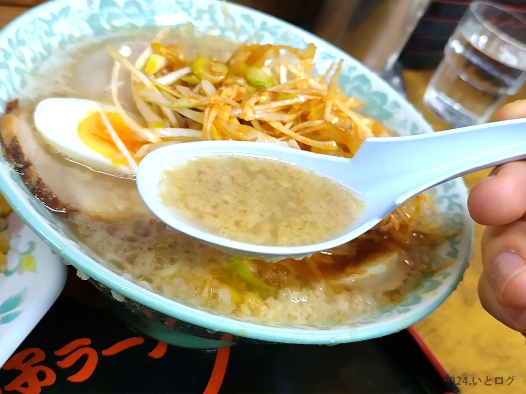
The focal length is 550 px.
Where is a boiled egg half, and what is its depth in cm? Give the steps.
Location: (86, 134)
Edge pixels: (37, 105), (136, 166)
Span in the image = sqrt((136 - 37)^2 + (166 - 105)^2) = 116 px
Physical span: about 5.0 cm
Distance = focal length * physical span / span in the image = 550 * 5.0 / 116 = 23.7 cm
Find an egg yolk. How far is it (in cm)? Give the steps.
Location: (103, 138)
Edge pixels: (79, 121), (136, 152)
Span in the image = sqrt((136 - 79)^2 + (152 - 121)^2) = 65 px
Physical span: about 2.8 cm
Distance = focal length * physical span / span in the image = 550 * 2.8 / 65 = 23.7 cm
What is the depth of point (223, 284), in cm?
21.3
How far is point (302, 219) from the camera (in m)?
0.22
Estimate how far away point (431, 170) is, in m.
0.22
